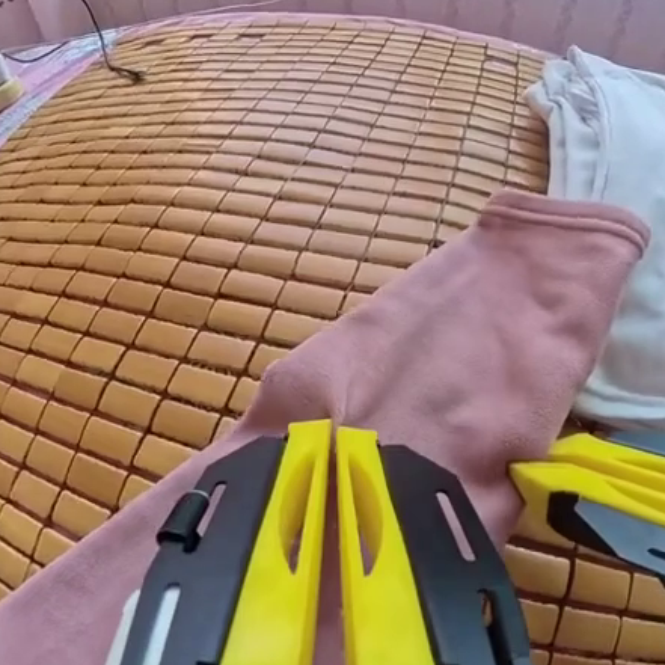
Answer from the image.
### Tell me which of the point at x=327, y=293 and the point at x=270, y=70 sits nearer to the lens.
point at x=327, y=293

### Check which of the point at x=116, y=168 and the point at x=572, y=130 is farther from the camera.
point at x=116, y=168

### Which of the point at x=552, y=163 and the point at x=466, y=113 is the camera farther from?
point at x=466, y=113

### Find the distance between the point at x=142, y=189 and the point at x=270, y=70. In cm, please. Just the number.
24.4

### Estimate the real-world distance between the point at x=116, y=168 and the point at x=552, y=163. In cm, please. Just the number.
38.9

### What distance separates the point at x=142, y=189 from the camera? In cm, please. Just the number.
35.1

